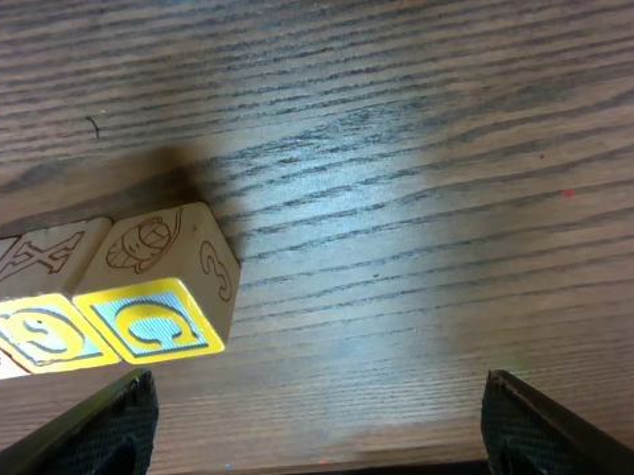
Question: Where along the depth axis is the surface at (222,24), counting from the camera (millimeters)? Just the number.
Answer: 92

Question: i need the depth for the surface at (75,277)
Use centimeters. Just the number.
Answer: 11

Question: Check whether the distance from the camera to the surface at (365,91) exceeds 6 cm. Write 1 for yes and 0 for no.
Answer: 1

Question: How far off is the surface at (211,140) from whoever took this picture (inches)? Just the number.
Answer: 4

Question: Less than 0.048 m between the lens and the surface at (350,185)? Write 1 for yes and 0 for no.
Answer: 0

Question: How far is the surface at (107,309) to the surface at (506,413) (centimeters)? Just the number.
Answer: 9

